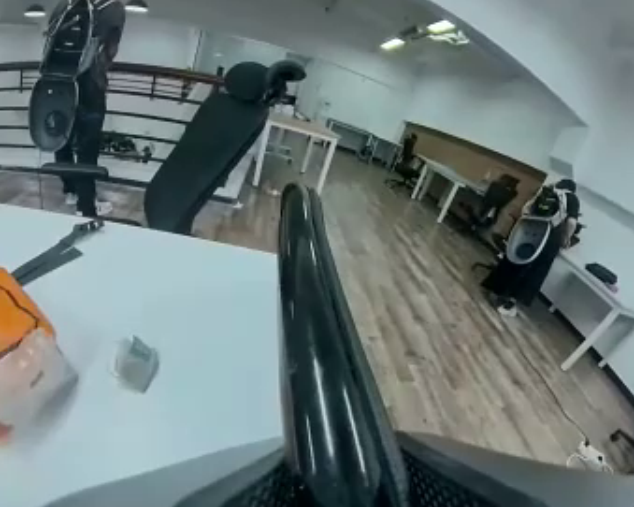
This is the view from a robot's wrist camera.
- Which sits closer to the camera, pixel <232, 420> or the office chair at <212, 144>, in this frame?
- Pixel <232, 420>
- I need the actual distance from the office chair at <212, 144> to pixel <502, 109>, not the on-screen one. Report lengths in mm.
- 4967 mm
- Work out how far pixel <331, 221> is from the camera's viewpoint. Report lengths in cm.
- 281.9 cm
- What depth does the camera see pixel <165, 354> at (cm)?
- 25.1 cm
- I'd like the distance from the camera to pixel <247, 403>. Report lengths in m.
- 0.233 m
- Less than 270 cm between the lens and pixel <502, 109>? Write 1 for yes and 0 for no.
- 0
